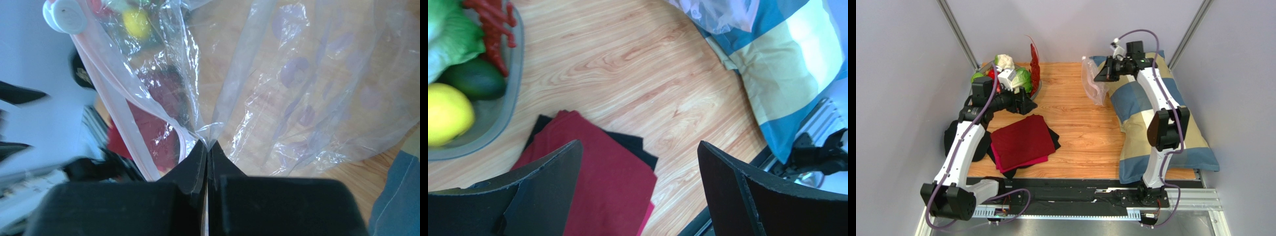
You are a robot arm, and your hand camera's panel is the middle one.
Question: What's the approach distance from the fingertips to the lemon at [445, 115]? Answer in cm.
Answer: Looks like 8.7 cm.

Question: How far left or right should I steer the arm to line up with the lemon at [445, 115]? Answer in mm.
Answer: It comes to 240 mm to the left.

